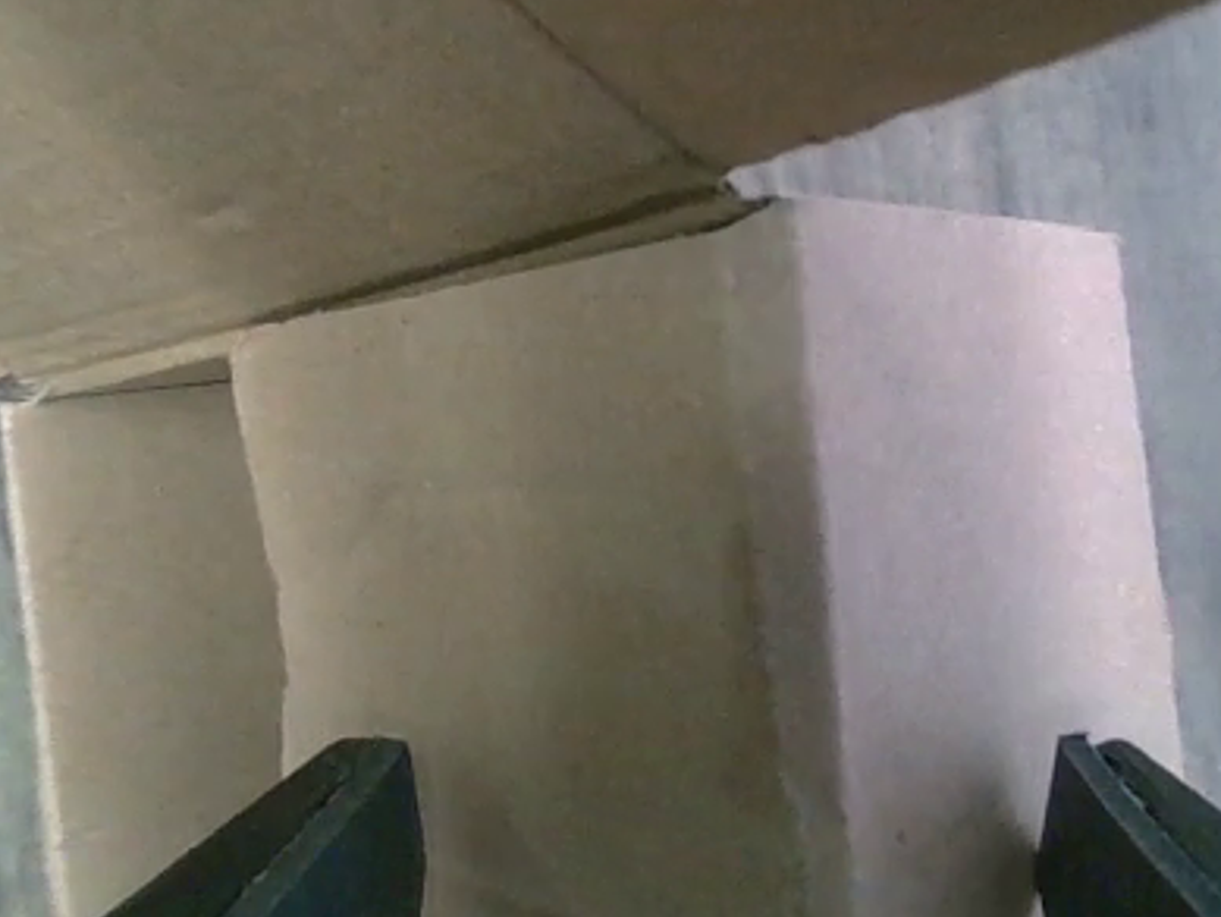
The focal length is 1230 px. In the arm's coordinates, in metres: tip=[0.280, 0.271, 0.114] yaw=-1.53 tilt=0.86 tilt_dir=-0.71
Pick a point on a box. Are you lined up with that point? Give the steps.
Box: pixel (717, 657)
Where the gripper would land if lowered straight down: (729, 812)
Error right in the picture ≈ -0.012 m
Error up in the picture ≈ 0.014 m
Picture right, in the arm's axes = (cos(yaw), sin(yaw)) = (cos(-1.53), sin(-1.53)) = (0.041, -0.999)
Picture up, in the arm's axes = (-sin(yaw), cos(yaw)) = (0.999, 0.041)
Move = error right * picture right + error up * picture up = -0.012 * (0.041, -0.999) + 0.014 * (0.999, 0.041) = (0.013, 0.013) m
Target = tip + move = (0.280, 0.271) + (0.013, 0.013) = (0.293, 0.284) m
Distance to move = sqrt(0.013^2 + 0.013^2) = 0.018 m
Lined up (within 0.02 m)? 0.018 < 0.02, so yes
